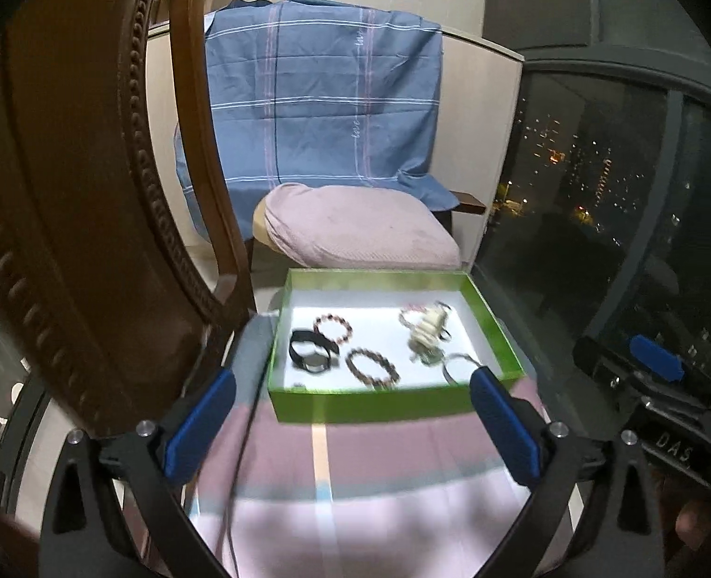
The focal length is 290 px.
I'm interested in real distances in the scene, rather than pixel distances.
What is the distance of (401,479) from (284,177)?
893 mm

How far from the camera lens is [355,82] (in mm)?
815

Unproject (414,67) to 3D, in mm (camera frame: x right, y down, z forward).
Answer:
(215, -787, 793)

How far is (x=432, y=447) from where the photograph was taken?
0.903 feet

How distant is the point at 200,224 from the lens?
2.763 ft

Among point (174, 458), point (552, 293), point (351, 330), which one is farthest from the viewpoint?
point (552, 293)

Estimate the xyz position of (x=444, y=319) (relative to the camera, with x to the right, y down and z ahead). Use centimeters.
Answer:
(12.4, 4.3, 38.9)

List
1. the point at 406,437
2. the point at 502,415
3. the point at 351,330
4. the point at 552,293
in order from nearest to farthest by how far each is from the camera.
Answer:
1. the point at 502,415
2. the point at 406,437
3. the point at 351,330
4. the point at 552,293

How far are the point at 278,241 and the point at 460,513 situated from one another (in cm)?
47.8

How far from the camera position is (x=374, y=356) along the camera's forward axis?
1.228 ft

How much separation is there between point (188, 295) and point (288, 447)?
18.2 cm

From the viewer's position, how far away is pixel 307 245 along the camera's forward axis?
1.539 feet

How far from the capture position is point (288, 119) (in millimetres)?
848

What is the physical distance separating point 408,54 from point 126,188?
1.02 meters

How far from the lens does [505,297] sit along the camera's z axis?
1121 millimetres

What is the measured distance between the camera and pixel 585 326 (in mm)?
669

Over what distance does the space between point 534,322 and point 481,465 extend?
867 mm

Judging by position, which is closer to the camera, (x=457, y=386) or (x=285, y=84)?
(x=457, y=386)

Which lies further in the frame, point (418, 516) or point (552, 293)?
point (552, 293)

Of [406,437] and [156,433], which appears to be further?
[406,437]

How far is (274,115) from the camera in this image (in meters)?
0.83

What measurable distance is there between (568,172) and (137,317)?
1130 millimetres

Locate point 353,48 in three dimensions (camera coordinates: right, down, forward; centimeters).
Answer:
(-0.1, -82.5, 73.5)
